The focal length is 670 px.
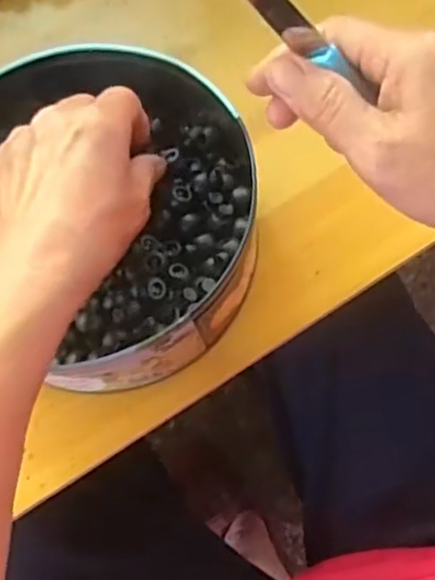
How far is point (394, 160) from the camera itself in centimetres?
26.3

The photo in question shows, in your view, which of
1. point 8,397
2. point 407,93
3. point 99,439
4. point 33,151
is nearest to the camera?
point 407,93

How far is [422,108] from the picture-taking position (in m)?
0.260

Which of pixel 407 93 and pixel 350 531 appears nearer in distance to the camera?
pixel 407 93

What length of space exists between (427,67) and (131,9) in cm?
28.4

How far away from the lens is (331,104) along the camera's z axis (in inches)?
10.83

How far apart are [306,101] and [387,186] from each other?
0.050 metres

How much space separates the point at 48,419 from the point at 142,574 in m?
0.148

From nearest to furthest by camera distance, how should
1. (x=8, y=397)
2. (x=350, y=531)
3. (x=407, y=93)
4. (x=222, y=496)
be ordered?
(x=407, y=93) < (x=8, y=397) < (x=350, y=531) < (x=222, y=496)

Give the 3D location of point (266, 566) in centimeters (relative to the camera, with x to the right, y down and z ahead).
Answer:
(5.6, 31.3, 76.2)

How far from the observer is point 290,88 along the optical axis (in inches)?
11.24

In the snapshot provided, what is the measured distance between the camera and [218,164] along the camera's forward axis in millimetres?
413

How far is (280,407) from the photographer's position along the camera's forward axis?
0.542 metres

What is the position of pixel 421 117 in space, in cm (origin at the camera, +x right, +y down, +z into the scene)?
(8.0, -6.8, 25.9)

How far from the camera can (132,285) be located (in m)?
0.394

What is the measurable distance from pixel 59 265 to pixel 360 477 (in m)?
0.291

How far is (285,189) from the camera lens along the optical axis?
0.427 m

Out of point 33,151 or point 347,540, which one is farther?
point 347,540

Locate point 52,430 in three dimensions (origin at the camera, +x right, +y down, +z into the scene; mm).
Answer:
(-96, 83, 401)

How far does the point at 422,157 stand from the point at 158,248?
18.2 centimetres

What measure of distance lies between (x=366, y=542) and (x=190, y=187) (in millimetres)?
281

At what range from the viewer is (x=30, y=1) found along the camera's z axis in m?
0.485

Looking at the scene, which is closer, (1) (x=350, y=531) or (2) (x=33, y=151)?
(2) (x=33, y=151)
